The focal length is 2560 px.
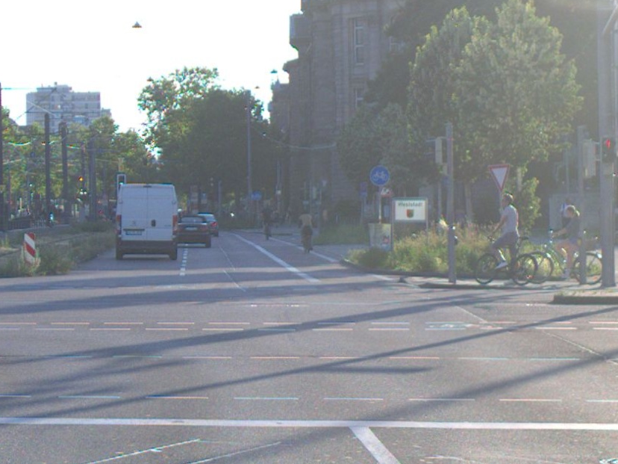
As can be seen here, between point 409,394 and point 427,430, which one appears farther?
point 409,394

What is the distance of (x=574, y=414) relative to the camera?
762 inches

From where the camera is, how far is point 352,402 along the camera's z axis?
20.3m

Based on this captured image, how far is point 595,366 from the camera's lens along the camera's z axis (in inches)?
1001

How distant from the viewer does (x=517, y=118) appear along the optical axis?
69.6m

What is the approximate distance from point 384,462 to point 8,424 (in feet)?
11.6

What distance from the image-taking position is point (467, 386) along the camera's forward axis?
22.0 metres

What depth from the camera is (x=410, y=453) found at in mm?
16072

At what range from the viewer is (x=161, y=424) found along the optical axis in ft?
59.0

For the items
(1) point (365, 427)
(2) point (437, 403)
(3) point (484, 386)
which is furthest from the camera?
(3) point (484, 386)

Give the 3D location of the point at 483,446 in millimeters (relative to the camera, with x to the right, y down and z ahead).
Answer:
(1130, 1381, 16674)

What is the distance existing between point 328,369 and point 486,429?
6632mm

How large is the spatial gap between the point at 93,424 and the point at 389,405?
9.88ft

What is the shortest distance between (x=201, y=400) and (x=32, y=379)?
2707 mm

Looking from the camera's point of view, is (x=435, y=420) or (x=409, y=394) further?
(x=409, y=394)

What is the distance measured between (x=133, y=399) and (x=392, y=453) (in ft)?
15.1

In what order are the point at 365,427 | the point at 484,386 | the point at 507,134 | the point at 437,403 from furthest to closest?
the point at 507,134 → the point at 484,386 → the point at 437,403 → the point at 365,427

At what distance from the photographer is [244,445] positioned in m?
16.5

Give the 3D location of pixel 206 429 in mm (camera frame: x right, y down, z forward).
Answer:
(-705, 1351, 17640)

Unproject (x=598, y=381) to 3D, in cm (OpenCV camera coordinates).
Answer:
(259, 133, 2313)

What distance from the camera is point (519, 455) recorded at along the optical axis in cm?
1614

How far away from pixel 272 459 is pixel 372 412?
3717 millimetres
